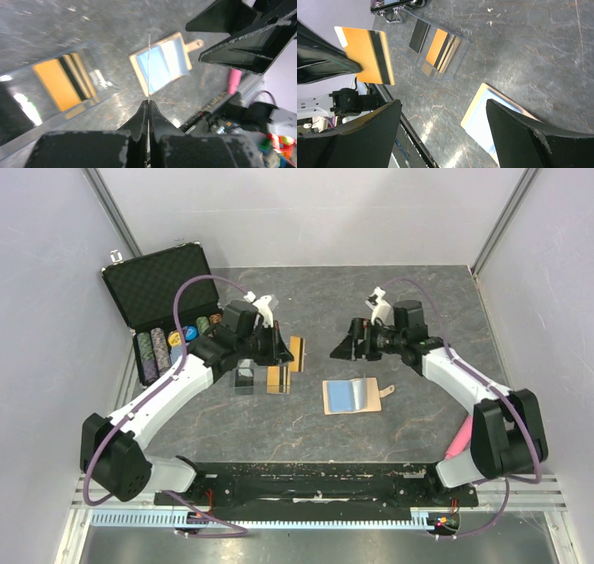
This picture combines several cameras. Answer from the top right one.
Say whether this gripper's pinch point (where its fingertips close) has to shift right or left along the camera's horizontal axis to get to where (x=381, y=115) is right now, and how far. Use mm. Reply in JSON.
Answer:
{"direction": "left", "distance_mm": 42}

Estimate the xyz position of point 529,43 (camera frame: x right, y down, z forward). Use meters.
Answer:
(0.129, -0.064, 0.230)

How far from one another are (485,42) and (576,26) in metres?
0.127

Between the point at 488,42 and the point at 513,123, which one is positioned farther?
the point at 488,42

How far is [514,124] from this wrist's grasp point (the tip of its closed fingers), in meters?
0.074

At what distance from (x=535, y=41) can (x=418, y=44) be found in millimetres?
289

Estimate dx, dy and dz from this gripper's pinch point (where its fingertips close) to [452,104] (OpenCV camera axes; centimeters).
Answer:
(1.9, 2.6, 18.5)

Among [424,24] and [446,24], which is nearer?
[446,24]

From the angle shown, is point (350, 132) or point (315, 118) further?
point (315, 118)

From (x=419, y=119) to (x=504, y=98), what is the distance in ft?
0.800

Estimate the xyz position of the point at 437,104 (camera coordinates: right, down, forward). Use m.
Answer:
(-0.017, 0.049, 0.367)

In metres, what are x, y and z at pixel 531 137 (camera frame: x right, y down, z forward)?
(0.041, 0.025, 0.072)

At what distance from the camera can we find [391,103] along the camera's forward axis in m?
0.128

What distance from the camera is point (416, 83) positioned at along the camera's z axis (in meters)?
0.424

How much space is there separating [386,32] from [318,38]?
391mm

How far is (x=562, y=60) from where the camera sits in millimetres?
202

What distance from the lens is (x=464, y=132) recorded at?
31.2cm

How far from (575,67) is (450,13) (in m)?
0.254

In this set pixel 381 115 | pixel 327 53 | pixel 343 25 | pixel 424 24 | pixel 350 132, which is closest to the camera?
pixel 350 132

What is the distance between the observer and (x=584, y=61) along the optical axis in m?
0.188

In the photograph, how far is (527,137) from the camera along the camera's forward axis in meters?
0.075

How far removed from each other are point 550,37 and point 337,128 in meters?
0.260

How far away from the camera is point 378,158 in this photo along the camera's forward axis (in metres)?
0.098

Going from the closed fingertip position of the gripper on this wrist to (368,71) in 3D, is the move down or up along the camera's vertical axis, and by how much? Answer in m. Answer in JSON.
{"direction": "up", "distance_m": 0.035}

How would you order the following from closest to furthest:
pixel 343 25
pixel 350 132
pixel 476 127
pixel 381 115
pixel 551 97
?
pixel 350 132 → pixel 381 115 → pixel 551 97 → pixel 476 127 → pixel 343 25

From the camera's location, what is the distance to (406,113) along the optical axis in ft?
1.507

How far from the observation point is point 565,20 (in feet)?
0.658
